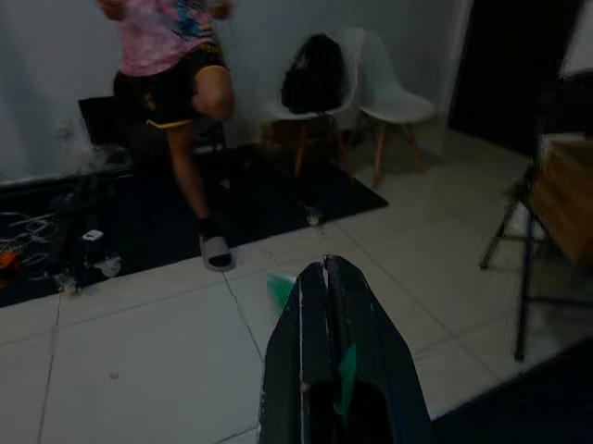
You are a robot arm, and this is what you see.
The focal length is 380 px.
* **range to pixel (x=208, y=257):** 1.47 m
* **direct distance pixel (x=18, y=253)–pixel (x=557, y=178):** 1.85 m
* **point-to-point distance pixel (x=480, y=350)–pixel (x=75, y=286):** 1.35 m
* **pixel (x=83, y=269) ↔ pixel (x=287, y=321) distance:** 1.55 m
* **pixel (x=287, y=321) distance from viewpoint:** 0.08 m
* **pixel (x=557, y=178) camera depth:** 0.91 m
